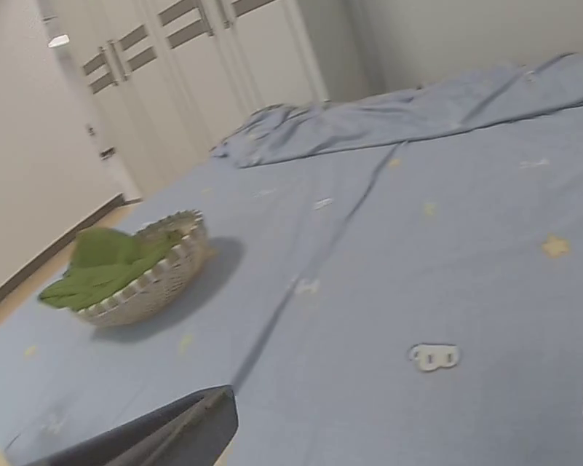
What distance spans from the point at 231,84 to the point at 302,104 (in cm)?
38.0

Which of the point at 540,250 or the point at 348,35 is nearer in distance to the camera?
the point at 540,250

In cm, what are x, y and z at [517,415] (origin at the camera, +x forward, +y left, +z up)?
(24.3, -16.8, -14.8)

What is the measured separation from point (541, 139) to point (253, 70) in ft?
4.372

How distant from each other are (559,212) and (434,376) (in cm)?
29.1

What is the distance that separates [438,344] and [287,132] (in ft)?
3.112

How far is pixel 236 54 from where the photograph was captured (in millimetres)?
1615

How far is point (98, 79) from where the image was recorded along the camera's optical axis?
85.54 inches

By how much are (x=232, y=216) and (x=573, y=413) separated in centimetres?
75.2

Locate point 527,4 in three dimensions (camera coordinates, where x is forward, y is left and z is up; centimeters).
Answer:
(128.2, -100.9, 104.3)

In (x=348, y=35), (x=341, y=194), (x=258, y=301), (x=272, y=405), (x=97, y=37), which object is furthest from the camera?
(x=97, y=37)

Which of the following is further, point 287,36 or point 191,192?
point 287,36

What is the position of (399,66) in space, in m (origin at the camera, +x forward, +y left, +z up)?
(1.773, -0.525, 0.861)

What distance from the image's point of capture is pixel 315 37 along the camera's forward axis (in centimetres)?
145.4

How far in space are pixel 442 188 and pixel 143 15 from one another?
73.02 inches

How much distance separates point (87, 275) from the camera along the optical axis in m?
0.619

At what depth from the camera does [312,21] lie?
143.6cm

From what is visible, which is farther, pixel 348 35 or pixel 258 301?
pixel 348 35

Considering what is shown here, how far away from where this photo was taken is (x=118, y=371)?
1.735ft

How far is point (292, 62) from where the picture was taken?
4.939 feet

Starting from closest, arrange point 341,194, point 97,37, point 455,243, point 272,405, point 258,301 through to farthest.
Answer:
point 272,405 → point 455,243 → point 258,301 → point 341,194 → point 97,37

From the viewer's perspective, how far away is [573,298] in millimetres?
299

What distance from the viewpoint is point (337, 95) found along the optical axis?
157.8cm
